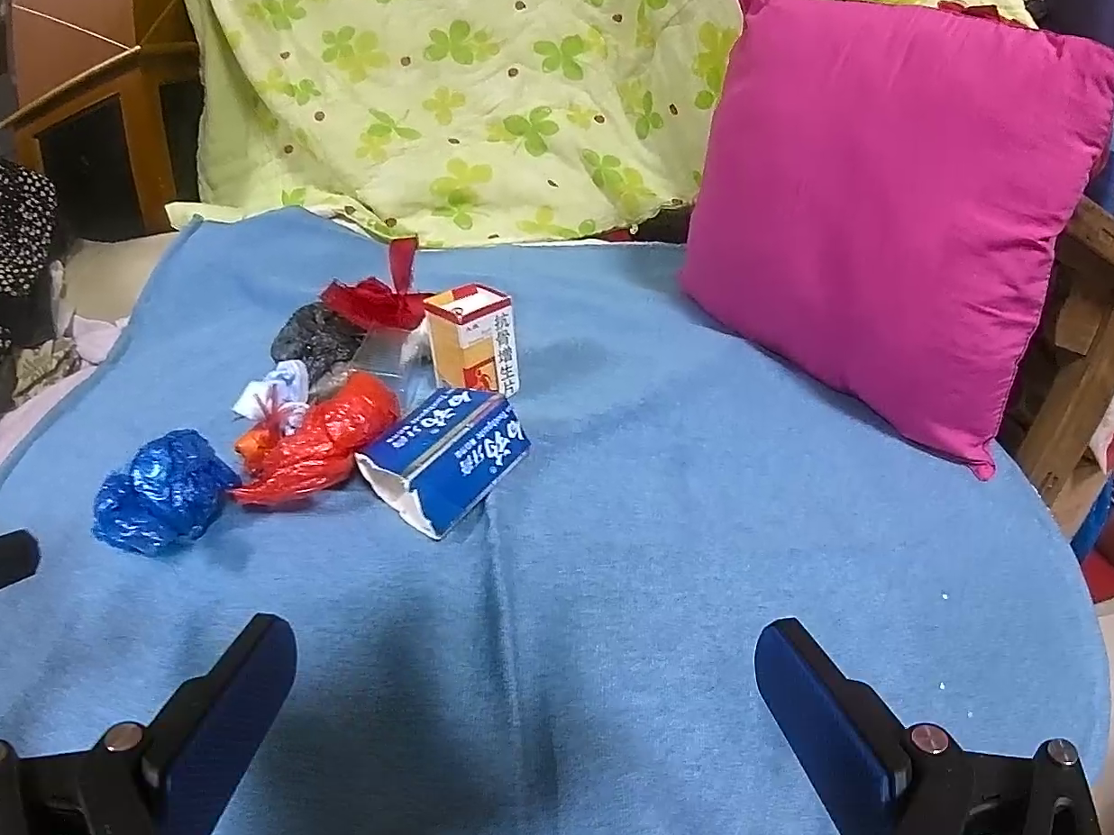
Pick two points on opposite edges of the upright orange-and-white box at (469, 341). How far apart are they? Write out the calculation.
Real size ≈ 6.2 cm
Opposite edges: (430, 345), (515, 337)
Size in pixels = √((515 − 430)² + (345 − 337)²) = 85 px
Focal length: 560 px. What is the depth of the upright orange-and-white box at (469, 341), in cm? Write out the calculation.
Distance = focal length × real size ÷ size in pixels = 560 × 6.2 ÷ 85 = 40.8 cm
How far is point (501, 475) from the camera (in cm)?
33.8
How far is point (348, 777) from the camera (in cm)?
20.7
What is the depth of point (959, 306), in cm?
28.0
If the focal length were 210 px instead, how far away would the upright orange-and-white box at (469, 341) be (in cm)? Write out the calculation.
Distance = focal length × real size ÷ size in pixels = 210 × 6.2 ÷ 85 = 15.3 cm
